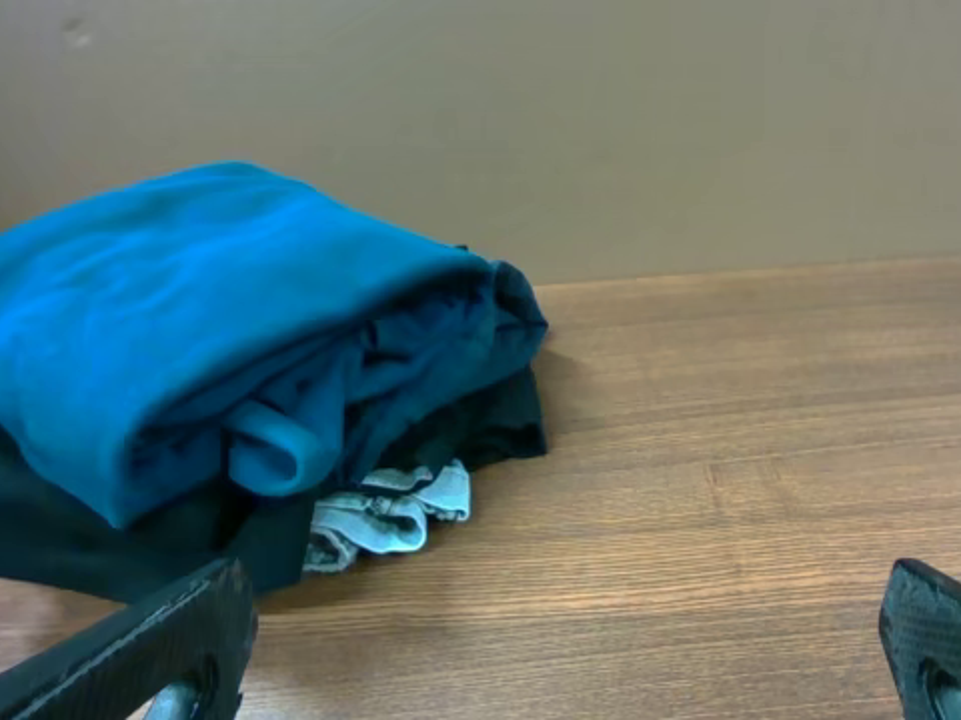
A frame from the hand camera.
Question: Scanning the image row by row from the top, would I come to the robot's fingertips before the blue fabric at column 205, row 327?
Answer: no

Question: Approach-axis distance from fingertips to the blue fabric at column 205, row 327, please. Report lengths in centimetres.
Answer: 15.8

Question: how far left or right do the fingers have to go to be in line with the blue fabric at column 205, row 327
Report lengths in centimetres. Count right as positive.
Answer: -14.2

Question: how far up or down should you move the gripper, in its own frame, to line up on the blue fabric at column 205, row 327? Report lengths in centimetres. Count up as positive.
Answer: -2.6

